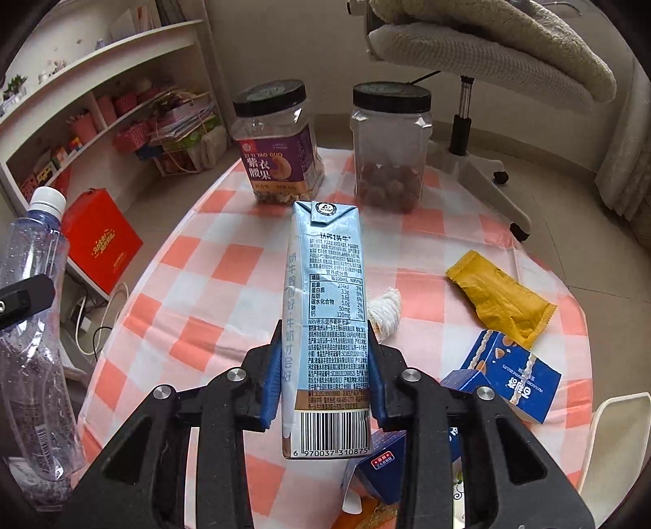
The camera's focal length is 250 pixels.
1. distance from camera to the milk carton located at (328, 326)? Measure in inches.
3.8
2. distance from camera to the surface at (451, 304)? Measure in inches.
9.3
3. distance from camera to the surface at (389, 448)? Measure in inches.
4.7
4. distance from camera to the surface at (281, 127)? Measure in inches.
10.2
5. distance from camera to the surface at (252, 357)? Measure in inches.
3.5
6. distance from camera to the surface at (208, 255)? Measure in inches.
12.6
